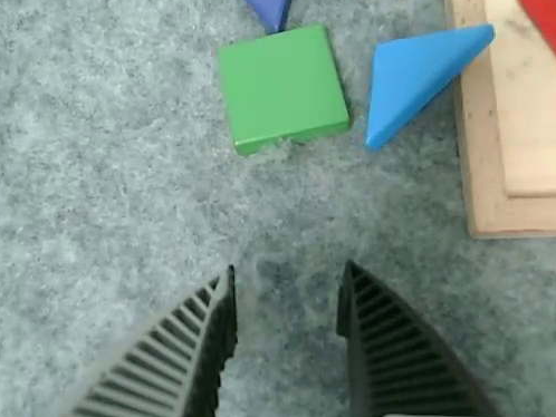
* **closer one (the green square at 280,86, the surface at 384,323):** the surface at 384,323
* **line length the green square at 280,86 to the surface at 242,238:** 4.8 cm
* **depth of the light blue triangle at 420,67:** 14.6 cm
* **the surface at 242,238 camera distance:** 15.6 cm
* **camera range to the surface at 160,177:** 16.3 cm
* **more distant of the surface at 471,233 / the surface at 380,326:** the surface at 471,233
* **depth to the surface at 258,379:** 14.5 cm
